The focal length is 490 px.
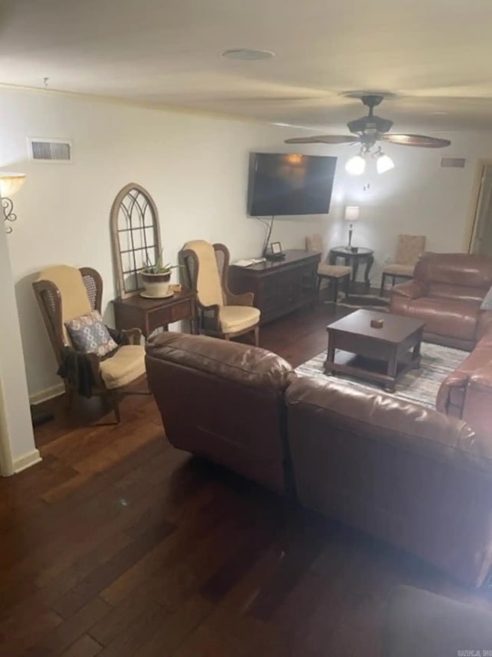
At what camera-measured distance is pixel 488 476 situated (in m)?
1.80

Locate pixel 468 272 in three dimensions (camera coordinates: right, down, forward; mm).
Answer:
(2433, -610, 5318)

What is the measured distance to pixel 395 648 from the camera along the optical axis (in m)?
1.31

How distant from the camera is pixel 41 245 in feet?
11.8

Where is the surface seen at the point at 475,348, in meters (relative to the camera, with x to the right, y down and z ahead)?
(1.86, 0.17, 3.95)

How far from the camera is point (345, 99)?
328 centimetres

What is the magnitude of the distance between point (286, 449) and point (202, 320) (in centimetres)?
269

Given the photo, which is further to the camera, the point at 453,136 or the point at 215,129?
the point at 453,136

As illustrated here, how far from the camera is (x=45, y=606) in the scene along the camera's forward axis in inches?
80.1

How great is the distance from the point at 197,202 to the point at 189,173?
31cm

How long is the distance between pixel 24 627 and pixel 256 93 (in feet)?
10.3

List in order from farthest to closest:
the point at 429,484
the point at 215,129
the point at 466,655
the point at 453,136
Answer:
the point at 453,136
the point at 215,129
the point at 429,484
the point at 466,655

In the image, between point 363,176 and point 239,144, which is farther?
point 363,176

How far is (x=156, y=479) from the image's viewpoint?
2856 mm

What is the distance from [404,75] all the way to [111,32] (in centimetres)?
144

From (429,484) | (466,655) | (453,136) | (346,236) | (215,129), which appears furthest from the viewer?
(346,236)

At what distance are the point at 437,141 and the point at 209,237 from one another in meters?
2.60

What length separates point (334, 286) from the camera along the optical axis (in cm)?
667

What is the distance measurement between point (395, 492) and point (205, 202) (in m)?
3.75

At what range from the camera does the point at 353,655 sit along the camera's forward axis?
1.85m

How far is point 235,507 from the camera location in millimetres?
2637

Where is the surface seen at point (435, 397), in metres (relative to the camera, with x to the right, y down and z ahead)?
(1.55, 0.56, 3.98)

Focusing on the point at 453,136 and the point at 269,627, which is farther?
the point at 453,136
